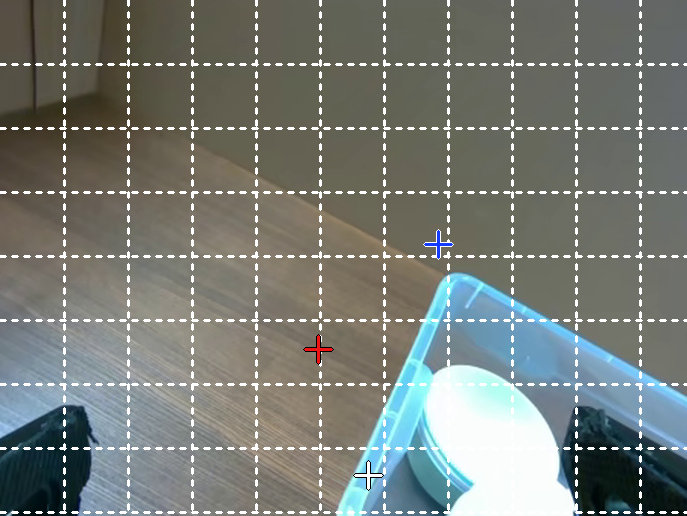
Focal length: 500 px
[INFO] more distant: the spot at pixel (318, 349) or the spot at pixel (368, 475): spot at pixel (318, 349)
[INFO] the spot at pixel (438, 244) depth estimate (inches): 26.1
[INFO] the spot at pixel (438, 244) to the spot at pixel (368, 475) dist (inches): 17.6
